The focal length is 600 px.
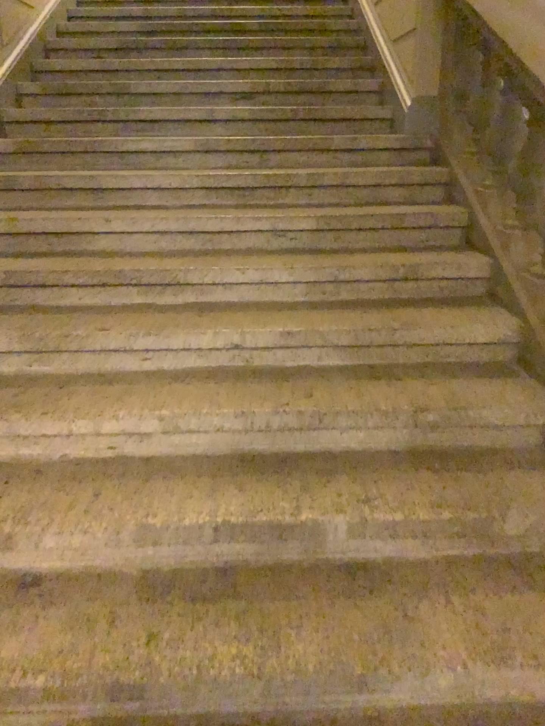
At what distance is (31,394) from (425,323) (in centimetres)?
137

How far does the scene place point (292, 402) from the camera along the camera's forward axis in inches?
74.8

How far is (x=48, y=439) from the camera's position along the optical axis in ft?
5.99

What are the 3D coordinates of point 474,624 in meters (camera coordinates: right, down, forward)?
(0.49, 0.64, 1.44)

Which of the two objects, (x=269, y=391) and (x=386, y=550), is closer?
(x=386, y=550)

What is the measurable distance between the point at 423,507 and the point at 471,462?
1.00 ft

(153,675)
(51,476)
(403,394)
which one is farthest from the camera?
(403,394)

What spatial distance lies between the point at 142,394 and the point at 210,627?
0.79 m

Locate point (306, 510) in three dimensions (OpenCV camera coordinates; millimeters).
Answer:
(95, 419, 1621)

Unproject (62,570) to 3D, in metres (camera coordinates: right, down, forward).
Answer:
(-0.55, 0.57, 1.60)

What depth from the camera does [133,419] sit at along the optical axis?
6.05 ft

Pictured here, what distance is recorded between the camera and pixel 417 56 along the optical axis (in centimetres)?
313

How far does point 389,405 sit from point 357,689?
2.73 feet

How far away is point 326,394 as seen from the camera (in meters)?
1.93

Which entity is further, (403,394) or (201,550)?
(403,394)

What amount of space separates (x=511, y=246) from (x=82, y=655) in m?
2.03

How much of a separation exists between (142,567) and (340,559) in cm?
53

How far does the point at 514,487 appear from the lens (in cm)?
172

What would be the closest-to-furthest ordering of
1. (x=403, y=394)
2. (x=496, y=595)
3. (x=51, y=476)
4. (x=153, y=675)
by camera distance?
(x=153, y=675), (x=496, y=595), (x=51, y=476), (x=403, y=394)

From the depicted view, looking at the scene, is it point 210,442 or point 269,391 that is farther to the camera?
point 269,391

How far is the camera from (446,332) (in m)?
2.12

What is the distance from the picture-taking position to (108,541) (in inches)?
61.9

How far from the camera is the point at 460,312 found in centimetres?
218
